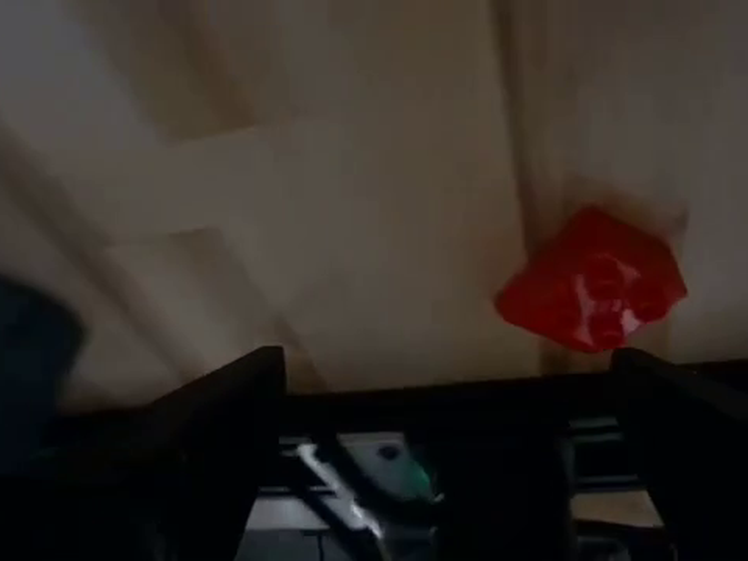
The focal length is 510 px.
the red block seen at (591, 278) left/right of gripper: Right.
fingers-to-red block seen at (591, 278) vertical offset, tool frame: 0.4in up.
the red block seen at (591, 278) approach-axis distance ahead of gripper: 1.3in.
